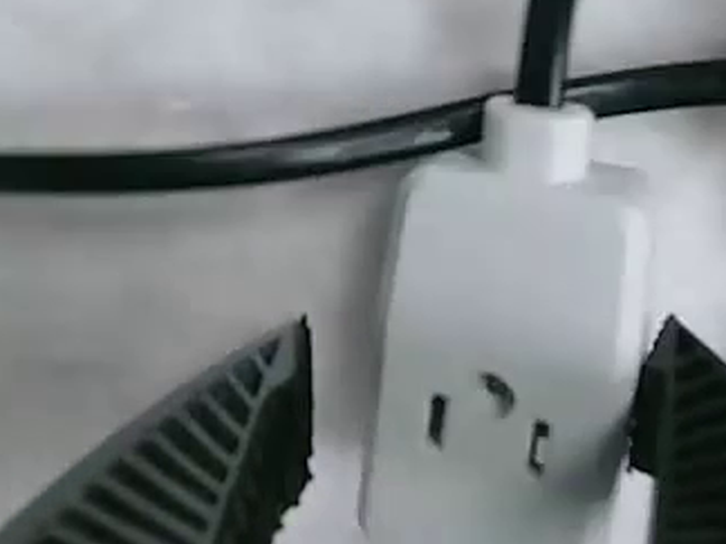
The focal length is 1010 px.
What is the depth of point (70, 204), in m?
0.132
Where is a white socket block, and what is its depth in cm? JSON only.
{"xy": [516, 289], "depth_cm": 11.5}
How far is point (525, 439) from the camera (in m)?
0.117
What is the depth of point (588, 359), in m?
0.113
